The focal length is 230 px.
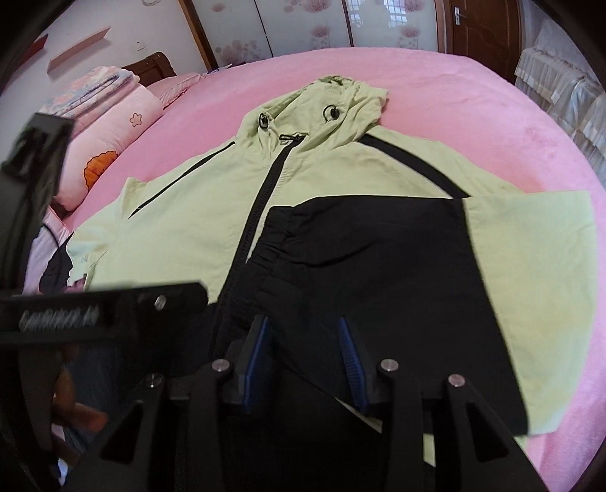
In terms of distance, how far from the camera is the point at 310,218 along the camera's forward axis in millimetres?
189

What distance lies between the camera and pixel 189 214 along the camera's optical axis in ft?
0.80

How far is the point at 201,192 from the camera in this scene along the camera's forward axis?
259mm

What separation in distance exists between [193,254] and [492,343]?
0.855 ft

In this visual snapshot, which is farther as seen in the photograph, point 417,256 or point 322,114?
point 322,114

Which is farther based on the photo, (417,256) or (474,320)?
(417,256)

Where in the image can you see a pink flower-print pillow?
[110, 140]

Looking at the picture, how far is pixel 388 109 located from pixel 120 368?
0.49 metres

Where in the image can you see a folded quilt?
[91,91]

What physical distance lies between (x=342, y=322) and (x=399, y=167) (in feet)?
0.60

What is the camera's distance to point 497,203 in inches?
5.85

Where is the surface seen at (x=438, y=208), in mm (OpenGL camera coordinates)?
(114, 45, -171)

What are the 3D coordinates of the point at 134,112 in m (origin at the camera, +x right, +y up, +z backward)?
(-0.659, 0.579, -0.583)

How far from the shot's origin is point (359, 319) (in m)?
0.15

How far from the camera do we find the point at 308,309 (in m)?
0.16

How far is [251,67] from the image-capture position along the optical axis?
0.88m

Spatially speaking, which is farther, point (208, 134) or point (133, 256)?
point (208, 134)

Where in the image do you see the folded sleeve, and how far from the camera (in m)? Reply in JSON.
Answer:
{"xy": [370, 265], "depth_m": 0.161}

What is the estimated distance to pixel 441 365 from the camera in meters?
0.11

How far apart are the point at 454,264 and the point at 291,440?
0.540 ft
